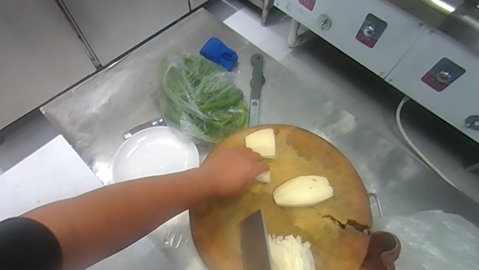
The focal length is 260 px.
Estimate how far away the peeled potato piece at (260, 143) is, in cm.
57.8
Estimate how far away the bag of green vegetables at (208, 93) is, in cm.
67.3
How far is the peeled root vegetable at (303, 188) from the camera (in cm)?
53.4
